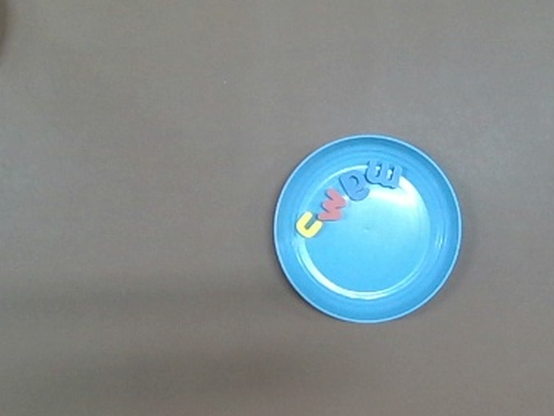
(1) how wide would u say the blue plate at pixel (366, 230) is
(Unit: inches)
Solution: About 7.8 in.
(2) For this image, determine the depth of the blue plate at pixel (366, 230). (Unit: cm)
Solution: About 61.9 cm.
